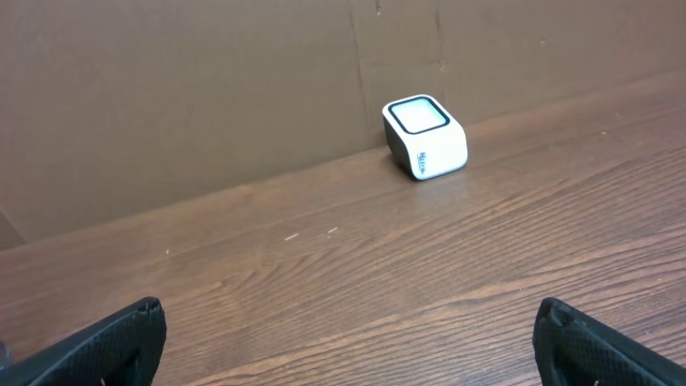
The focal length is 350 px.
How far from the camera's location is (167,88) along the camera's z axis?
21.79 inches

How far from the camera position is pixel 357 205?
0.49 meters

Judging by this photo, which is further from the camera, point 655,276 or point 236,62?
point 236,62

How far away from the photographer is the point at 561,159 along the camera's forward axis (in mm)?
484

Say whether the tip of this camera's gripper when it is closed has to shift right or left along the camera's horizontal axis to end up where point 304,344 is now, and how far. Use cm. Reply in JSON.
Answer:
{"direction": "left", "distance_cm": 3.3}

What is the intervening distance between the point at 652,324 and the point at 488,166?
28.7cm

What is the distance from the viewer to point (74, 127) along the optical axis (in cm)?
55.6

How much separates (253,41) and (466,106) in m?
0.40

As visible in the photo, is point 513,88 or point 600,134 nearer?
point 600,134

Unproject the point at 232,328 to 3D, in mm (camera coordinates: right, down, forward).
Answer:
(-108, 129, 334)

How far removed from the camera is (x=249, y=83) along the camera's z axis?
0.57m

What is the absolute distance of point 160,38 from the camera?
520 millimetres

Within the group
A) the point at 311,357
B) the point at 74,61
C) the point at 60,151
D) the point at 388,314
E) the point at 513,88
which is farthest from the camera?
the point at 513,88

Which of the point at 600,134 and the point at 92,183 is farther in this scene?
the point at 92,183

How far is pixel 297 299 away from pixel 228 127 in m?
0.36

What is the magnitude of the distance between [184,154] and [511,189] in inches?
20.57

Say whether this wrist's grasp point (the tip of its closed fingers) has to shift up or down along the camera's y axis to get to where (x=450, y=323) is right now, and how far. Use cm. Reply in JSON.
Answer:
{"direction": "down", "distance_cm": 7.4}

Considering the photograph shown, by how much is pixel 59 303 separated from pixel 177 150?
11.09 inches

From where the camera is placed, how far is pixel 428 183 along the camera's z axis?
49.8cm

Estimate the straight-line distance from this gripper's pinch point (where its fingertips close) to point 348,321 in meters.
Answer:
0.23

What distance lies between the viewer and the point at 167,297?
1.291ft

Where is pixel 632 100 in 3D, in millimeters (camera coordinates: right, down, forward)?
(508, -167, 607)

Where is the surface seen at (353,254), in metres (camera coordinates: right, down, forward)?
(0.010, 0.068, 0.395)

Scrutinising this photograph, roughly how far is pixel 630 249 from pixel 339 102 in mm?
453

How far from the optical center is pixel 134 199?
2.055 ft

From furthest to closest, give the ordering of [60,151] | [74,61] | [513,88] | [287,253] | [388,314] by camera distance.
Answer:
[513,88]
[60,151]
[74,61]
[287,253]
[388,314]

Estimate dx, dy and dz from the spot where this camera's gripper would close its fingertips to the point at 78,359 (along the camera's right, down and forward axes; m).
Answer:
(-0.050, -0.002, -0.029)
